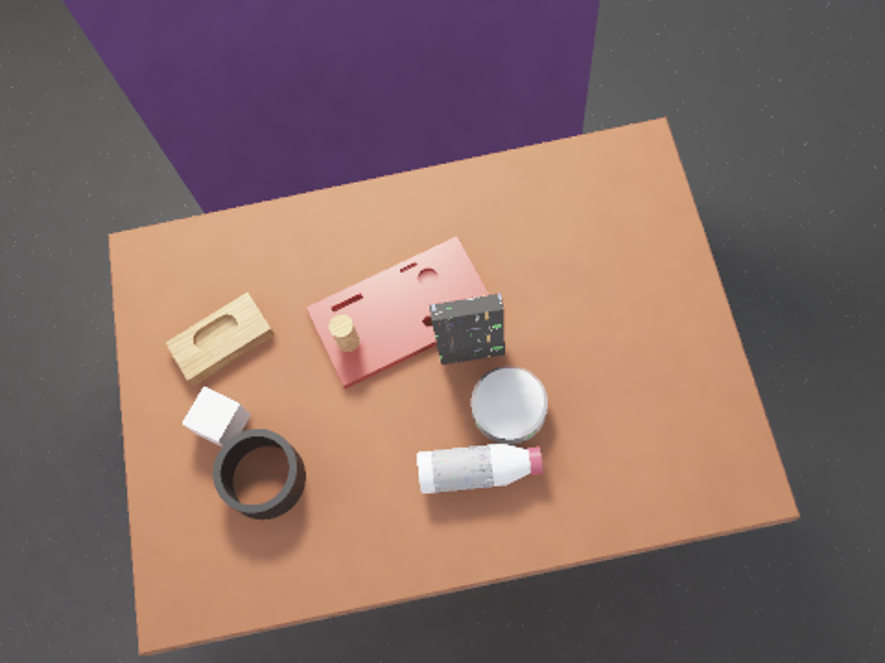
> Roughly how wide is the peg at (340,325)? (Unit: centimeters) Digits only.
2.7
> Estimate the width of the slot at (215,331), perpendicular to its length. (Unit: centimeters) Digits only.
2.9
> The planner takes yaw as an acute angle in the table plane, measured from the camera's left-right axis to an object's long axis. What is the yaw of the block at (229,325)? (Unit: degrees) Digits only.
33
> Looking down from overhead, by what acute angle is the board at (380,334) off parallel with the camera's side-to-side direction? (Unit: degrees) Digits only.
26
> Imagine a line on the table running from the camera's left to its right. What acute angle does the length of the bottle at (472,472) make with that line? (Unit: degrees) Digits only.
5
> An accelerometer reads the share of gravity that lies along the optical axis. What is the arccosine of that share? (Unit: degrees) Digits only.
21
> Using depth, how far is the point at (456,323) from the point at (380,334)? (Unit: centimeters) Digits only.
15.4
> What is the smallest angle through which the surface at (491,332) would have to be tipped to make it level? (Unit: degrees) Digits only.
90
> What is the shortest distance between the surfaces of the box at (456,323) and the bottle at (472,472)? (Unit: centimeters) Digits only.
10.7
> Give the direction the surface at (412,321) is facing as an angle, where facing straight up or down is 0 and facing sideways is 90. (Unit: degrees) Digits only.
1
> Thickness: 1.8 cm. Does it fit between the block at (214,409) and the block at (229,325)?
Yes.
